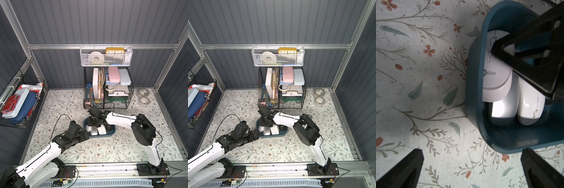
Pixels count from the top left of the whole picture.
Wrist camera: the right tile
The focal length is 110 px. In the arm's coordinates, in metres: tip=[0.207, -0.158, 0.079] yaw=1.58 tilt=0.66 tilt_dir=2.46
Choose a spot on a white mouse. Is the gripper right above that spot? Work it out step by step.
White mouse: at (498, 78)
Where the gripper would land: (450, 131)
Gap right in the picture: about 0.046 m
Gap up in the picture: about 0.070 m
Picture right, in the arm's axes = (cos(yaw), sin(yaw)) = (cos(1.58), sin(1.58)) = (-0.009, 1.000)
Picture up, in the arm's axes = (-sin(yaw), cos(yaw)) = (-1.000, -0.009)
Move = gap right * picture right + gap up * picture up = 0.046 * (-0.009, 1.000) + 0.070 * (-1.000, -0.009) = (-0.070, 0.045) m
New position = tip + move = (0.207, -0.158) + (-0.070, 0.045) = (0.137, -0.113) m
Length of the move = sqrt((-0.070)^2 + 0.045^2) = 0.083 m
Lined up (within 0.02 m)? 0.083 >= 0.02, so no
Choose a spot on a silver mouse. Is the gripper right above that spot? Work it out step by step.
Silver mouse: at (502, 110)
Where the gripper would land: (450, 131)
Gap right in the picture: about 0.077 m
Gap up in the picture: about 0.027 m
Picture right, in the arm's axes = (cos(yaw), sin(yaw)) = (cos(1.58), sin(1.58)) = (-0.009, 1.000)
Picture up, in the arm's axes = (-sin(yaw), cos(yaw)) = (-1.000, -0.009)
Move = gap right * picture right + gap up * picture up = 0.077 * (-0.009, 1.000) + 0.027 * (-1.000, -0.009) = (-0.028, 0.077) m
New position = tip + move = (0.207, -0.158) + (-0.028, 0.077) = (0.179, -0.081) m
Length of the move = sqrt((-0.028)^2 + 0.077^2) = 0.082 m
Lined up (within 0.02 m)? 0.082 >= 0.02, so no
